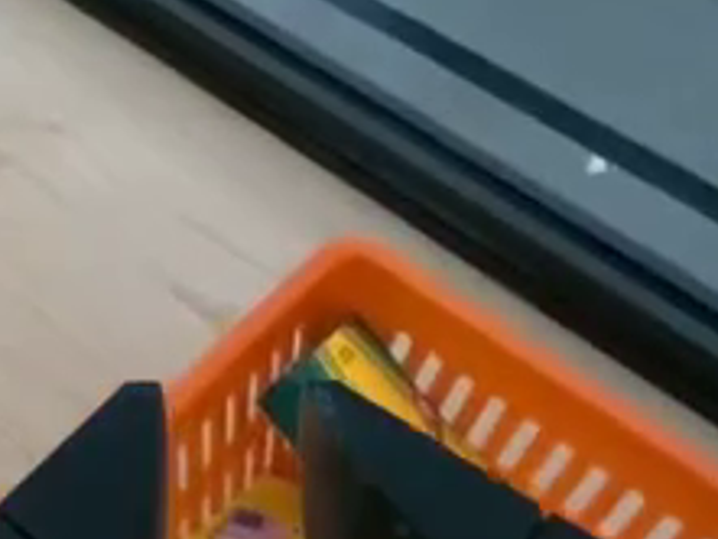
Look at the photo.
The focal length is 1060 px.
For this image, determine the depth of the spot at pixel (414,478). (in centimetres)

8 cm

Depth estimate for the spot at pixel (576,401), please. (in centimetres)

20 cm

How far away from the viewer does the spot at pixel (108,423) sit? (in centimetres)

9 cm

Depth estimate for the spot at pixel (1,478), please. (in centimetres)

22 cm

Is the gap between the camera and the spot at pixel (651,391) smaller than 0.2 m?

no

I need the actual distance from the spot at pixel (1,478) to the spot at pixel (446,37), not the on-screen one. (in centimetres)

167 cm

